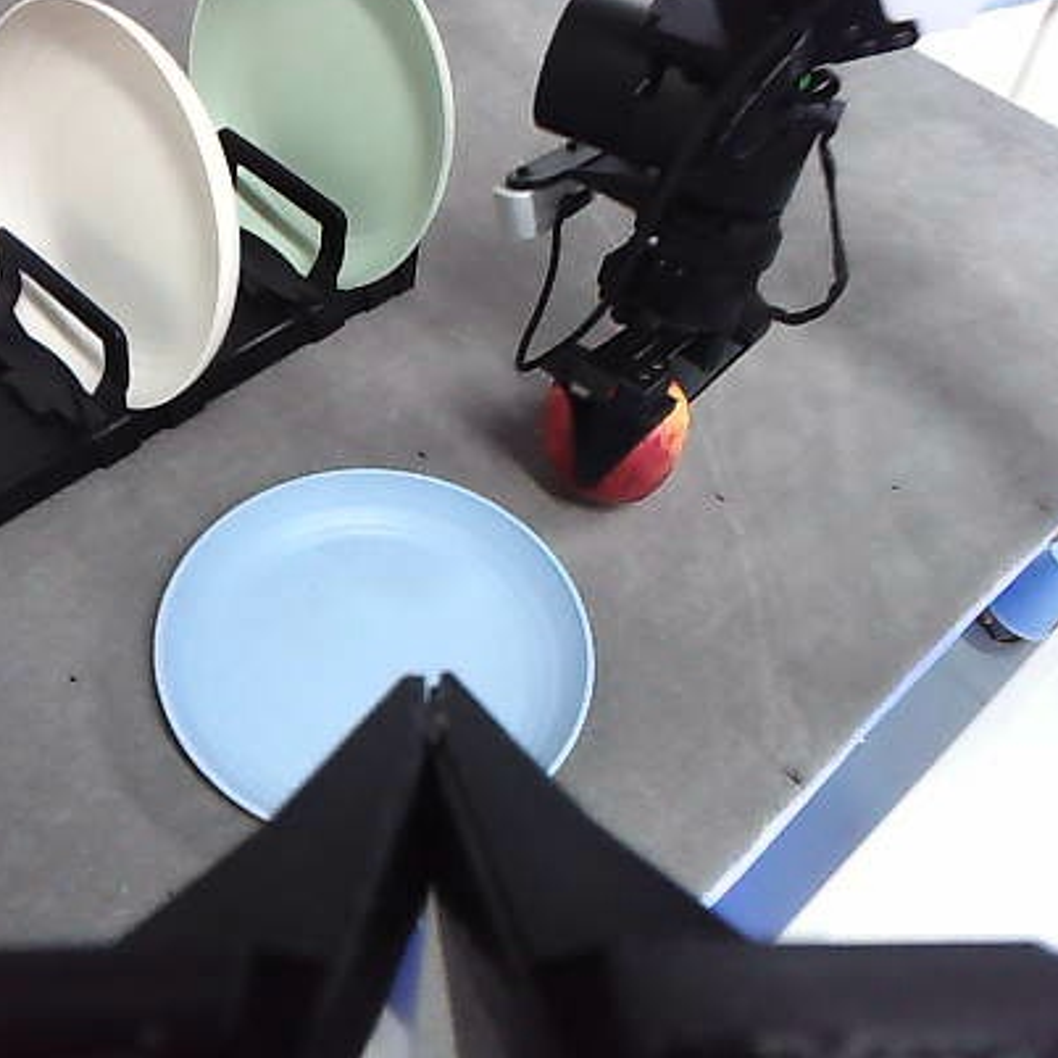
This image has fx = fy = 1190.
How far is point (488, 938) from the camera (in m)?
0.09
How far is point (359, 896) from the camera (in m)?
0.09
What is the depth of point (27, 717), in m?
0.53
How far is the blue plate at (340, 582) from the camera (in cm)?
55.8
